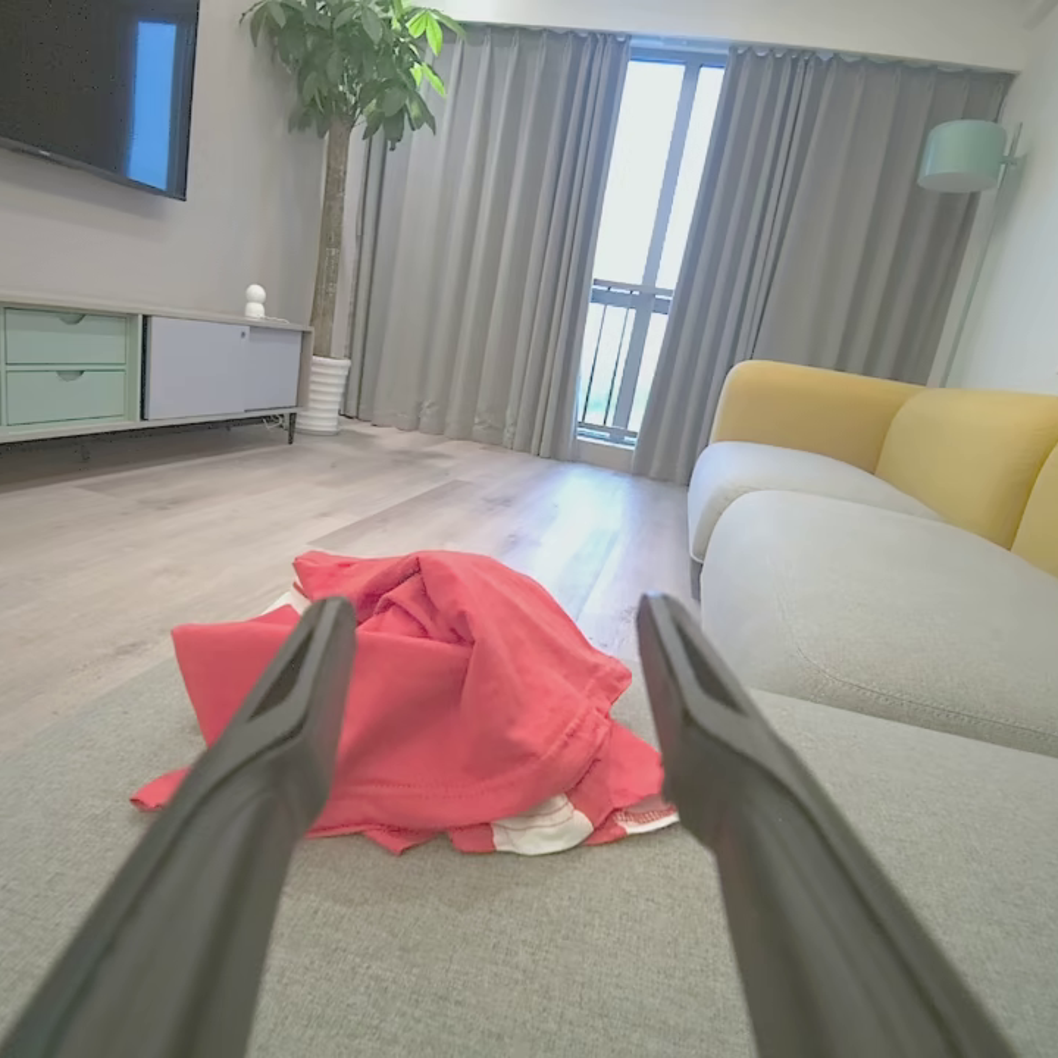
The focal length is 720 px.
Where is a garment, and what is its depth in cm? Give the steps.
Position in the image: (462, 707)
Edges: (423, 551), (423, 842)
Size in the image = 842 - 551 = 291 px
True size: about 12.2 cm
Distance = focal length * true size / size in the image = 720 * 12.2 / 291 = 30.2 cm
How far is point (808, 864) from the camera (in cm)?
6.3
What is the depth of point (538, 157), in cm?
357.4
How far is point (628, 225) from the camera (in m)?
3.693
